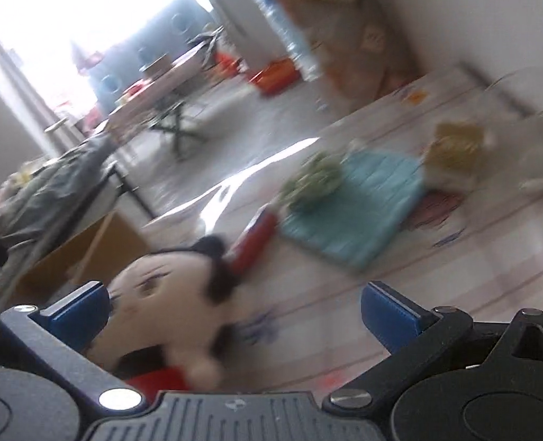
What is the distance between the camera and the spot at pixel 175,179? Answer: 208.4 centimetres
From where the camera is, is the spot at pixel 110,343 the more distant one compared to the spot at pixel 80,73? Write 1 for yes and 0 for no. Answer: 0
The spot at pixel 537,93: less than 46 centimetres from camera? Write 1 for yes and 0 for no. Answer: 1
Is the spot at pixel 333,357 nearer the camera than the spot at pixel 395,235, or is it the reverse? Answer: The spot at pixel 333,357
